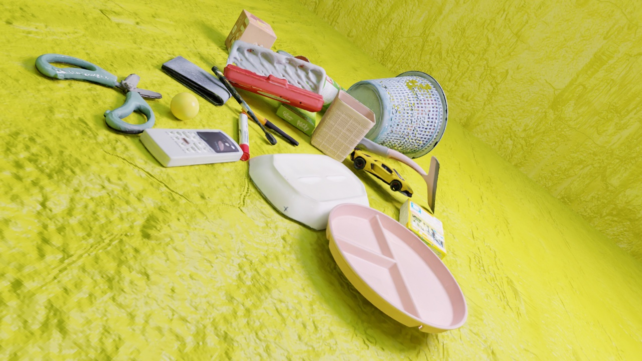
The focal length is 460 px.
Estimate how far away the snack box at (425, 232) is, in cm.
86.8
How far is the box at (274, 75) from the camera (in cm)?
90.4
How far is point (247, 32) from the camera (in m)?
1.058
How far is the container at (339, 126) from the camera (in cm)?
93.4
